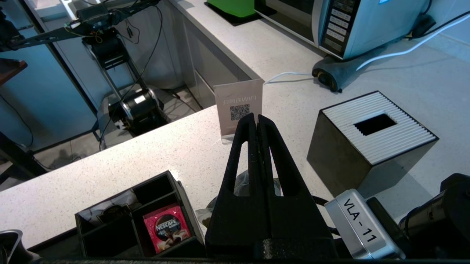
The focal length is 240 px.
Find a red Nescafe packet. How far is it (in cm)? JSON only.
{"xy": [165, 223], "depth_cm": 40.4}
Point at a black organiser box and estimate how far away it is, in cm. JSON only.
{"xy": [118, 239], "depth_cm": 40.1}
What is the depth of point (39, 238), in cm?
45.5
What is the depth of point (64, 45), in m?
1.299
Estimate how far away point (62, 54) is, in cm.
132.2
